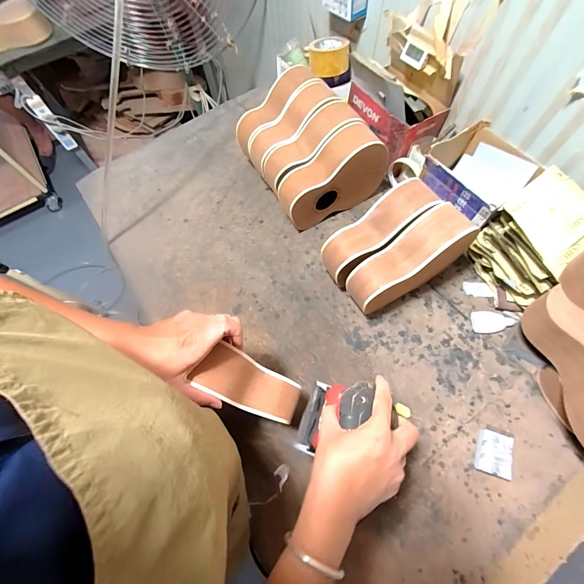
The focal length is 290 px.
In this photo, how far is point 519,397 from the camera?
52.6 centimetres

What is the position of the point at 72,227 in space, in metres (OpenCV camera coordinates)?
(-1.320, -0.389, 1.764)

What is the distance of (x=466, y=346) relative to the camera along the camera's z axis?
1.856 feet

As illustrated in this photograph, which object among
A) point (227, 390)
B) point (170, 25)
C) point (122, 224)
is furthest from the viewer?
point (170, 25)

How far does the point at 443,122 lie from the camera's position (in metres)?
0.663

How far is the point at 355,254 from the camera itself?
0.515 metres

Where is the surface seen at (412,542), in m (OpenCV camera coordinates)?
(0.185, 0.387, 0.452)

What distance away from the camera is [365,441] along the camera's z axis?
1.014ft

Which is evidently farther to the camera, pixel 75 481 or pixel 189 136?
pixel 189 136

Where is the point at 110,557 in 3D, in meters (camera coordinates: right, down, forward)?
(-0.086, 0.126, 0.139)

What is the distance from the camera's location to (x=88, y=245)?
5.680ft

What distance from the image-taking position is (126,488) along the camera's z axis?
0.161 metres

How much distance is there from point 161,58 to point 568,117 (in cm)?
121.1

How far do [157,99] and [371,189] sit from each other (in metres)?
1.684

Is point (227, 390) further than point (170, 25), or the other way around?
point (170, 25)

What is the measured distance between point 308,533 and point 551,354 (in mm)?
479

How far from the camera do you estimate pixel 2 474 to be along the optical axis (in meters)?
0.150

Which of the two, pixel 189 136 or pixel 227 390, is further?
pixel 189 136

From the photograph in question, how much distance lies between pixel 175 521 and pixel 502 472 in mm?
510

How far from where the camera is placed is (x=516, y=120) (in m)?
0.554

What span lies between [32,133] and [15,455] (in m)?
2.566

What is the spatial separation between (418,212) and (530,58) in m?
0.315

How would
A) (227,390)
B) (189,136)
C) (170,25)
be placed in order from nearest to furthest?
(227,390)
(189,136)
(170,25)
